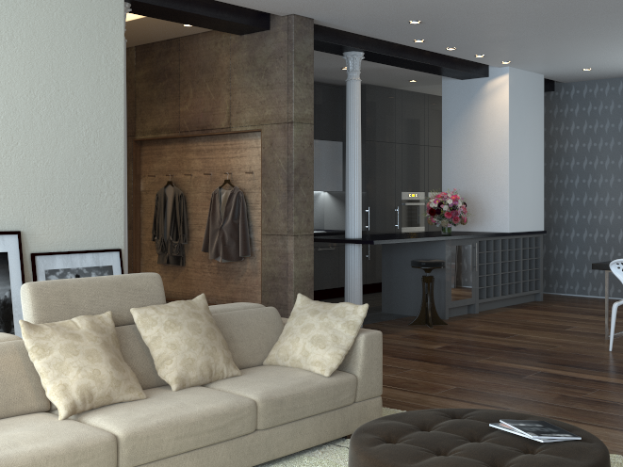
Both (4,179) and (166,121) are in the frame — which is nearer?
(4,179)

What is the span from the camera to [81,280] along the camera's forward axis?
4.22 meters

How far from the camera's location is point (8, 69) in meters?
5.42

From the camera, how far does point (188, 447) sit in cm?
378

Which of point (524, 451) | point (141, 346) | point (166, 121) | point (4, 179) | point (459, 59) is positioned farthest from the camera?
point (459, 59)

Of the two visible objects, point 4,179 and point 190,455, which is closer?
point 190,455

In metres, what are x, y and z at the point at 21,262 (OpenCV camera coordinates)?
(-1.88, 0.18, 5.48)

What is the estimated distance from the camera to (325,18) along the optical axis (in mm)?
7541

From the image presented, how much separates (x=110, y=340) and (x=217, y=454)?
2.45ft

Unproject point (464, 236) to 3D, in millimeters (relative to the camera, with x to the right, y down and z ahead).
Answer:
(1747, 36, 9536)

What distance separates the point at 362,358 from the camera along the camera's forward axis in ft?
15.4

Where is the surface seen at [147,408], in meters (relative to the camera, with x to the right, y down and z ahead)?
(-0.75, 0.79, 3.86)

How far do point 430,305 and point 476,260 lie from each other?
118 cm

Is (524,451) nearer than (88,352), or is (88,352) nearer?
(524,451)

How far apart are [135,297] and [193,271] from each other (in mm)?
4146

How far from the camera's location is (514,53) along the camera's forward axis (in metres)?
9.30

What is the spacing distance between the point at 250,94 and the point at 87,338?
4.25 m

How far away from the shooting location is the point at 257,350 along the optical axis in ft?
15.8

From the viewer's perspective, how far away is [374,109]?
39.1 feet

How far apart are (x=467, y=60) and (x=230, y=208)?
384cm

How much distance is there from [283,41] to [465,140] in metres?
3.96

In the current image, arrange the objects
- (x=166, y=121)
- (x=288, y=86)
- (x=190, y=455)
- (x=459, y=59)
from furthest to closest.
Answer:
(x=459, y=59) → (x=166, y=121) → (x=288, y=86) → (x=190, y=455)

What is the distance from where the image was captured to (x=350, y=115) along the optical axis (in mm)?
8723
